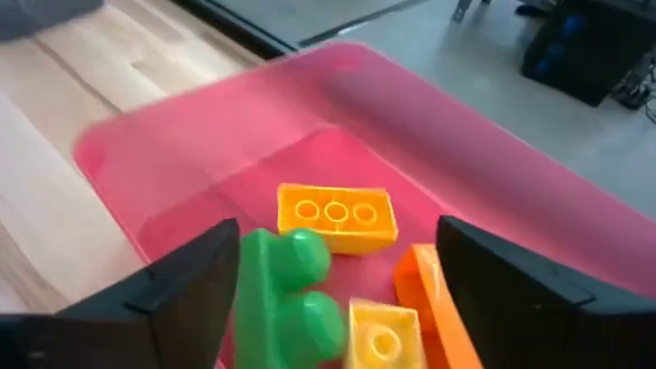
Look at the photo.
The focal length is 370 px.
**Question:** Viewing this photo on a small screen that starts at the top and scrolls down, which of the yellow brick at 381,343 or the orange three-stud brick at 335,217 comes into view first?
**Answer:** The orange three-stud brick.

**Question:** After applying np.flipud to the image, which would appear higher, the orange three-stud brick at 335,217 or the yellow brick at 381,343?
**Answer:** The yellow brick.

